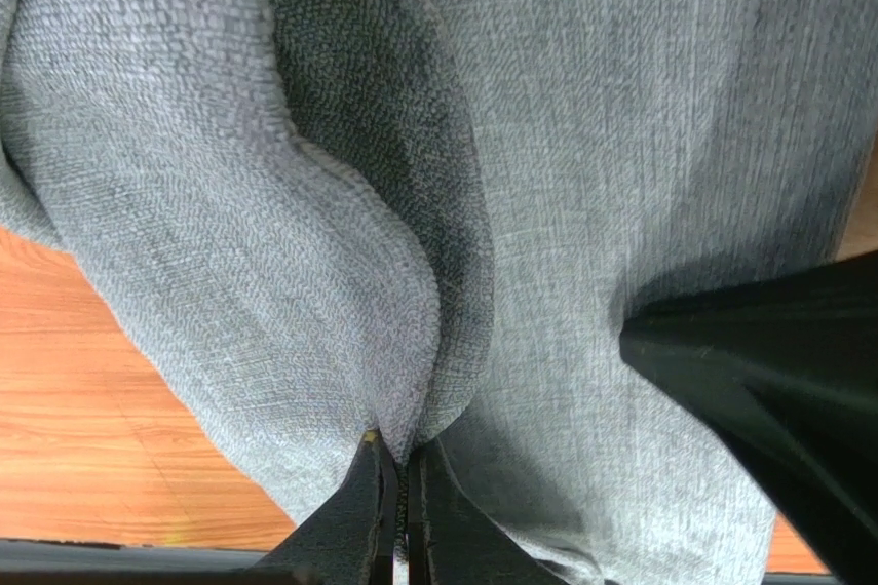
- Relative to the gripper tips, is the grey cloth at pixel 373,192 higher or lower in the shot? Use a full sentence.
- In the shot, the grey cloth at pixel 373,192 appears higher than the gripper tips.
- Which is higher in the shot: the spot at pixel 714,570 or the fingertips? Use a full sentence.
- The fingertips are higher in the shot.
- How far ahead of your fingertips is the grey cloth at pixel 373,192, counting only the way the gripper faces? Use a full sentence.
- The grey cloth at pixel 373,192 lies ahead of the gripper tips, along the gripper axis, by 1.8 centimetres.
